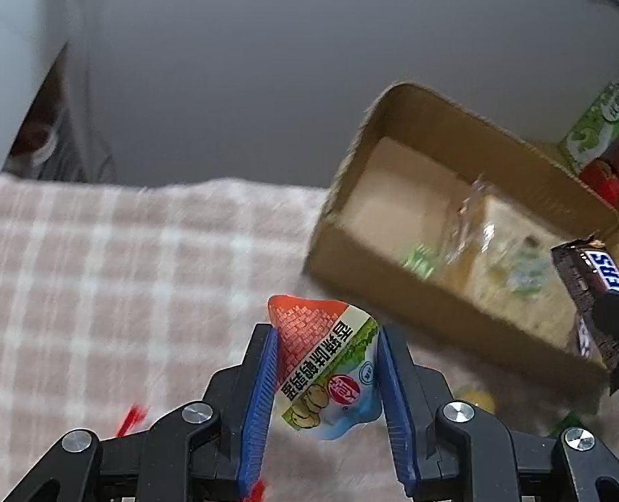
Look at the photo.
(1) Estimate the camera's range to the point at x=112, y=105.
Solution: 66.5cm
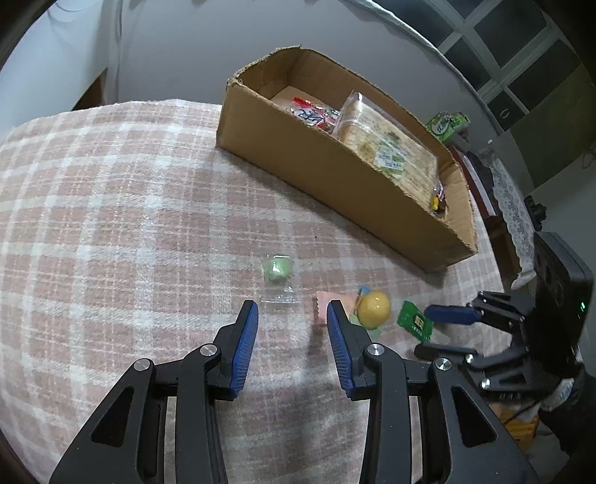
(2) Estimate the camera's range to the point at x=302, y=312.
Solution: 14.9cm
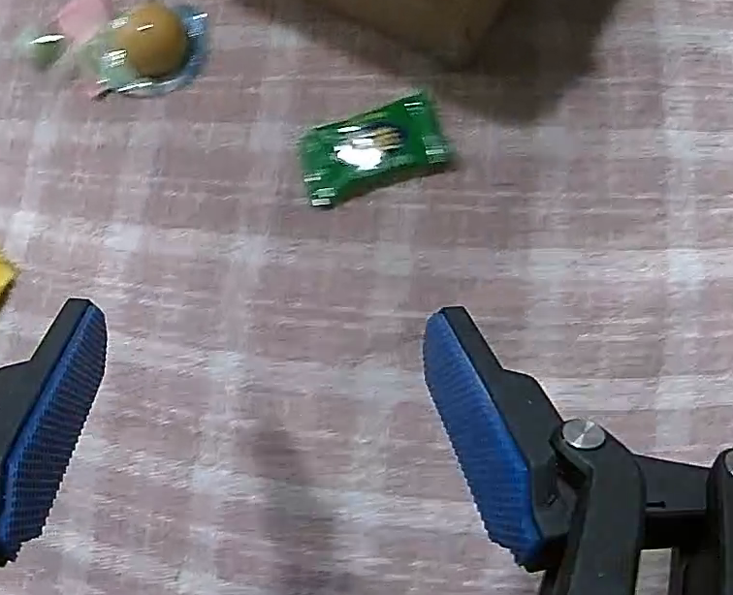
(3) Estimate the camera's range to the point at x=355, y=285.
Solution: 18.6cm
